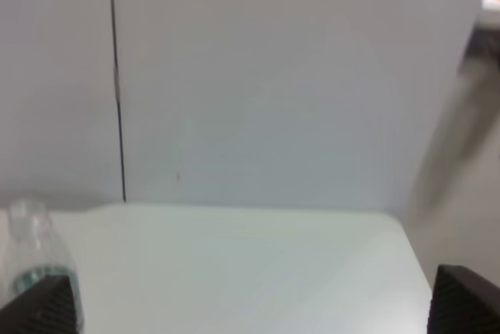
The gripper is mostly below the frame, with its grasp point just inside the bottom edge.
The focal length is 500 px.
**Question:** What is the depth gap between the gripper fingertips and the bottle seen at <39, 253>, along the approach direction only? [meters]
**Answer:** 0.334 meters

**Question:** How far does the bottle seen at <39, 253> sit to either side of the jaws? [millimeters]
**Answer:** 204 millimeters to the left

